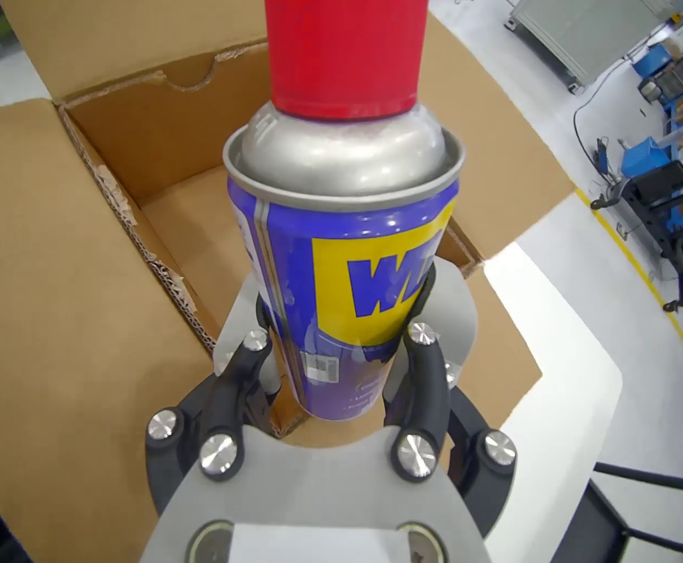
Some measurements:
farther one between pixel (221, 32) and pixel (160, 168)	pixel (160, 168)
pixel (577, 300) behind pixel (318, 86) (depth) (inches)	54
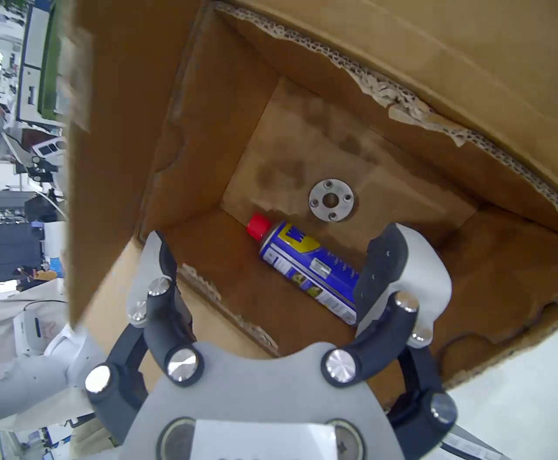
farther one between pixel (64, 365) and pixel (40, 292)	pixel (40, 292)
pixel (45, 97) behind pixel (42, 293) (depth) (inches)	13
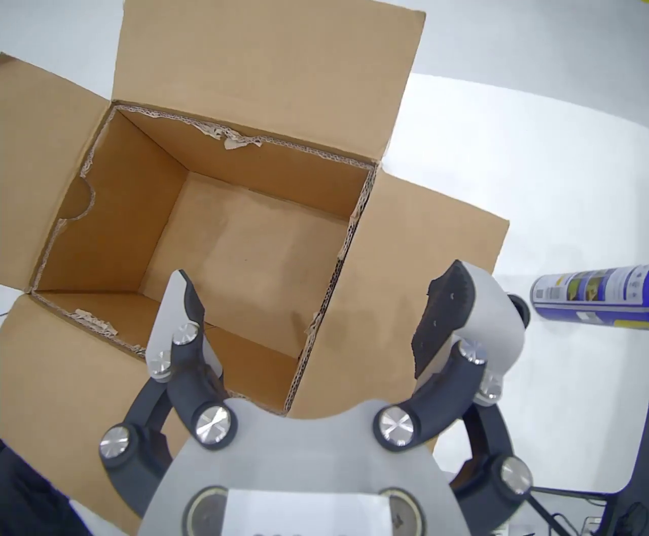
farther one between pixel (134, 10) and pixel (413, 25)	pixel (134, 10)
